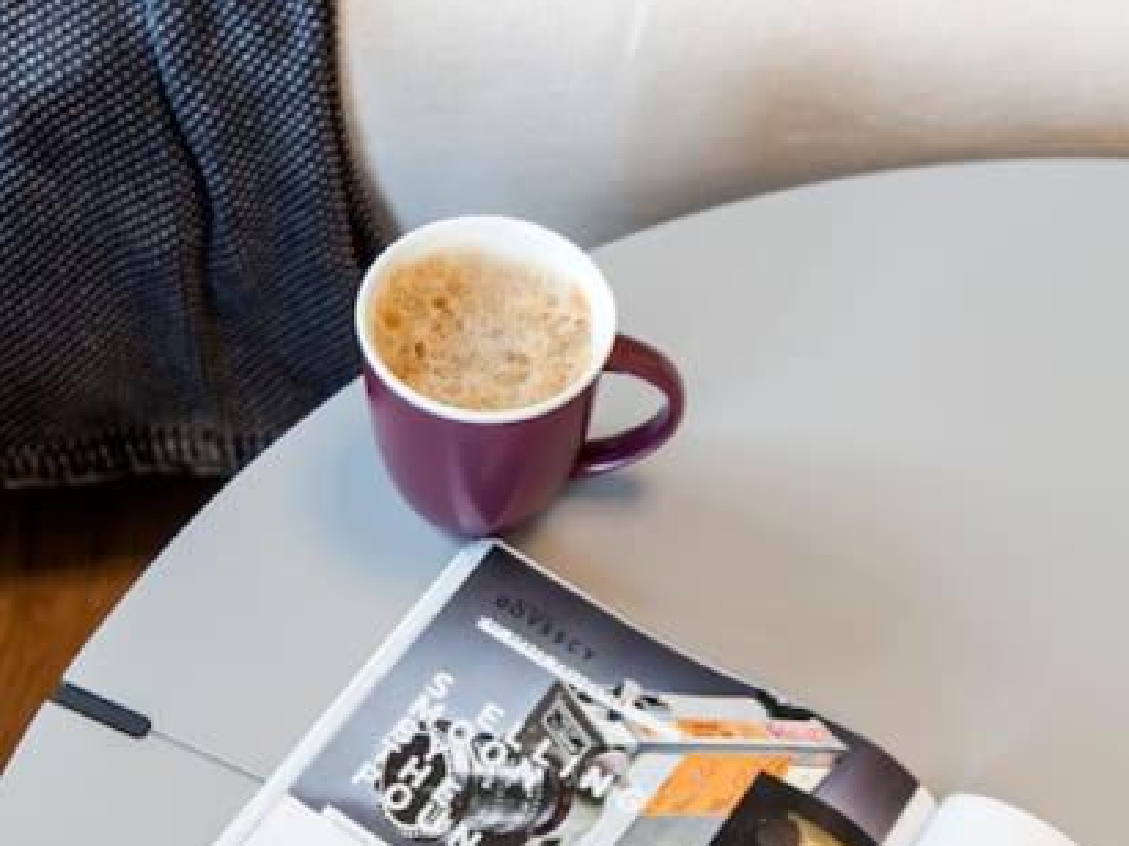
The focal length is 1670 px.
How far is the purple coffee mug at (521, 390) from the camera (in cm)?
66.6
